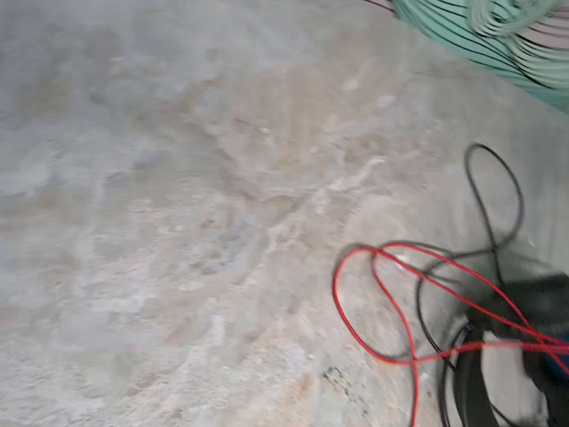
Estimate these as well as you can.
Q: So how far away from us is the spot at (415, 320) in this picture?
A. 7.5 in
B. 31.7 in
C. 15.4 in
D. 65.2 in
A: C.
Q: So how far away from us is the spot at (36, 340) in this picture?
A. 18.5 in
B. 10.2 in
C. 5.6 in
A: B.
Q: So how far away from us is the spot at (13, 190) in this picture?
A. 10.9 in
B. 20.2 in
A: A.
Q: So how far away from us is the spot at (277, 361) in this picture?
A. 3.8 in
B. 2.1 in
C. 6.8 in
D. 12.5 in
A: D.
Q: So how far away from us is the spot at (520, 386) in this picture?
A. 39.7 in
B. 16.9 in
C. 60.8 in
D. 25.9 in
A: B.
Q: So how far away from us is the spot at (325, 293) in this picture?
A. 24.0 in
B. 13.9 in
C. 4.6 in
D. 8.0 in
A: B.
